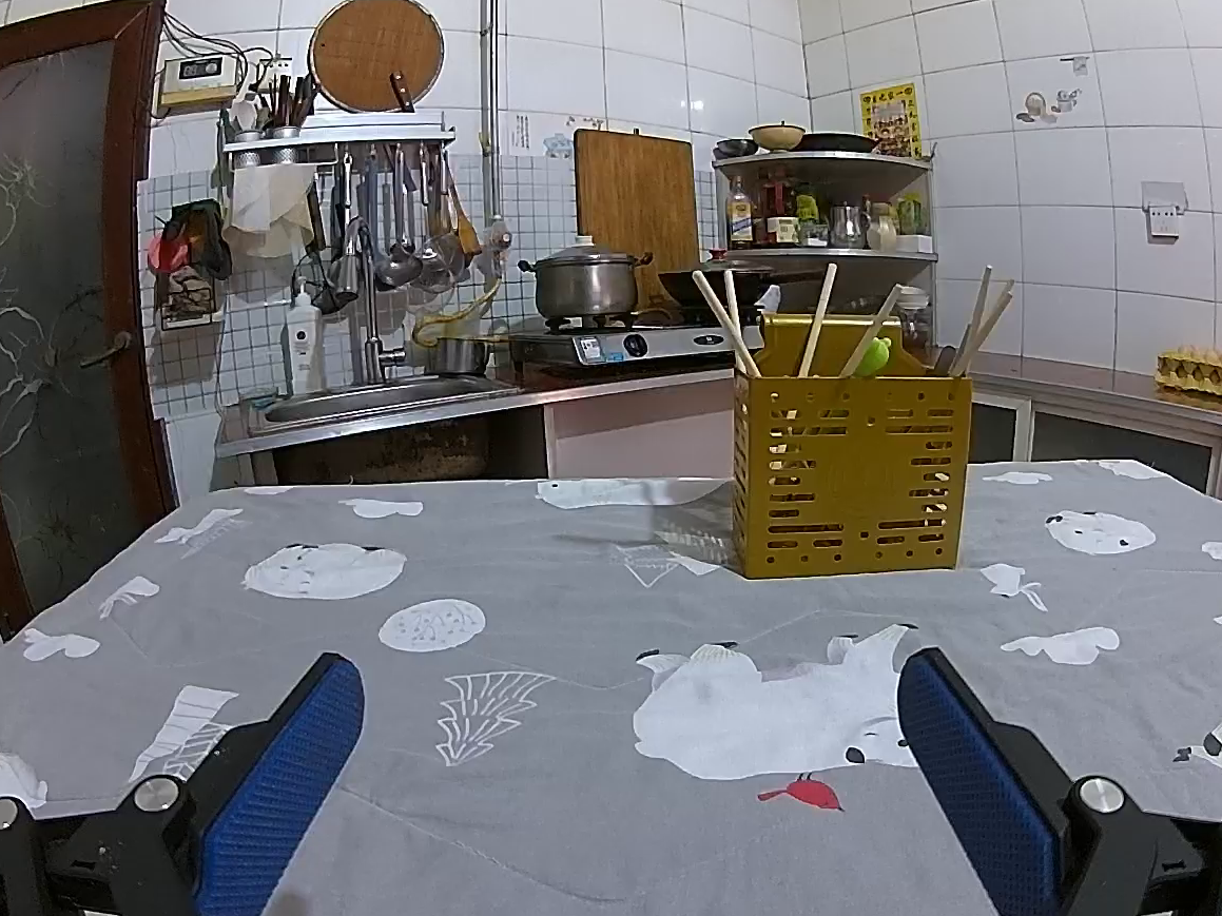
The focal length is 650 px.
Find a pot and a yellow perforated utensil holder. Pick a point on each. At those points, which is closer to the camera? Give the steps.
Pot: pixel (590, 286), depth: about 144.0 cm
Yellow perforated utensil holder: pixel (851, 483), depth: about 39.3 cm
Comparison: 39.3 < 144.0
Closer to the camera: yellow perforated utensil holder
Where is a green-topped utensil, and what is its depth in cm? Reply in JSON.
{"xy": [877, 354], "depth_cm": 36.9}
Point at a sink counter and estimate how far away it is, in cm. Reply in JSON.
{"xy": [374, 417], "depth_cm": 106.0}
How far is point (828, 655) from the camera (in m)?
0.31
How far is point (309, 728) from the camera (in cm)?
8.3
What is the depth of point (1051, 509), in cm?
48.0
